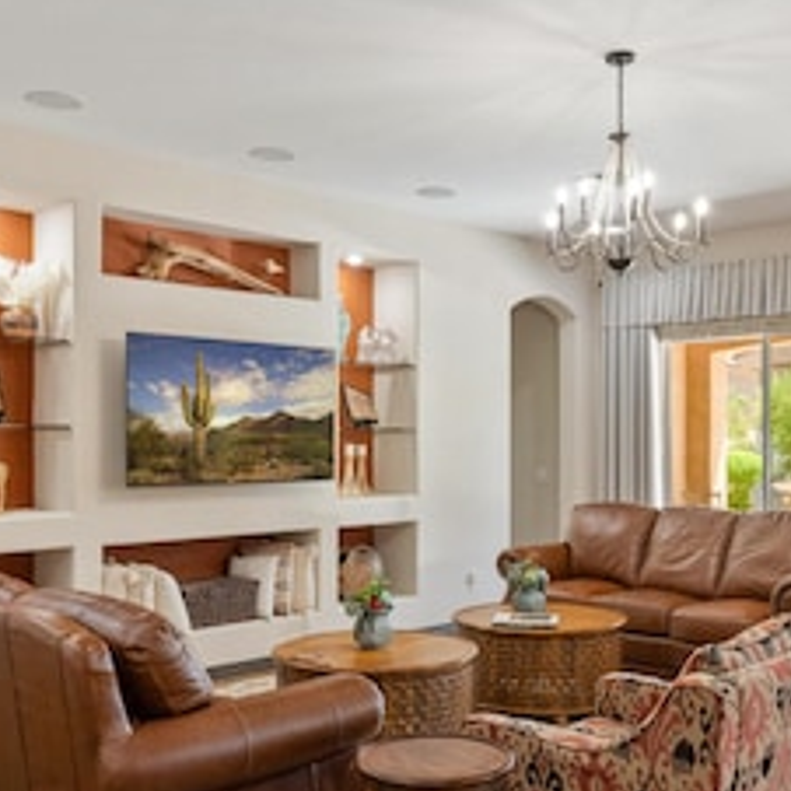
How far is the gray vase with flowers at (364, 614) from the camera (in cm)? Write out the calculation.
Endpoints: (365, 581), (382, 647)
True size ≈ 27.8 cm
Size in pixels = √((382 - 365)² + (647 - 581)²) = 68 px
Focal length ≈ 1120 px
Distance from the camera = focal length × true size / size in pixels = 1120 × 27.8 / 68 = 457.9 cm
